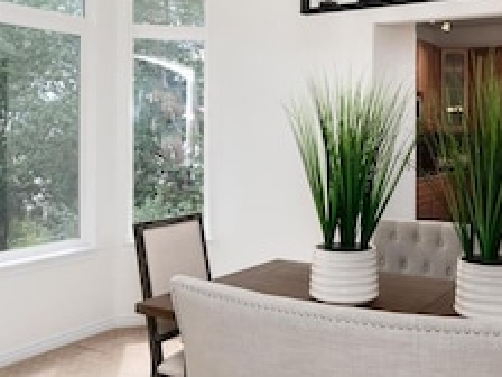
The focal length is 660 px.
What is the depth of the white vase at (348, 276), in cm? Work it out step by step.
Edge pixels: (309, 276), (379, 276)
Real span: about 23.9 cm
Apparent span = 379 - 309 = 70 px
Distance from the camera = focal length * real span / apparent span = 660 * 23.9 / 70 = 225.3 cm
